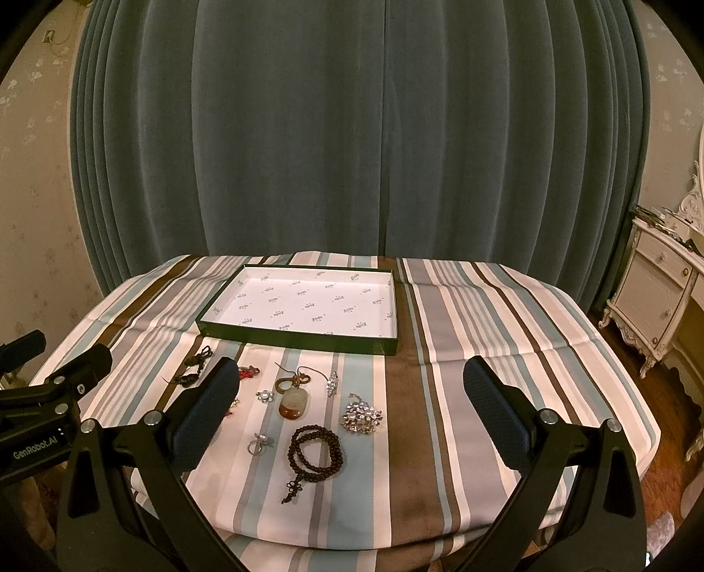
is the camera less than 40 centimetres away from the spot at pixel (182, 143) nope
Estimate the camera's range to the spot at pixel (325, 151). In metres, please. 0.767 metres
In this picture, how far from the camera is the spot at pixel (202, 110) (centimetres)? 67.4 centimetres
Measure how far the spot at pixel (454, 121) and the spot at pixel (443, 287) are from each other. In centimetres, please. 58.6 centimetres
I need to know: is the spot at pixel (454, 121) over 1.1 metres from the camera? nope
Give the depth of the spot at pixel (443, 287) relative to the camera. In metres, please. 0.561 metres
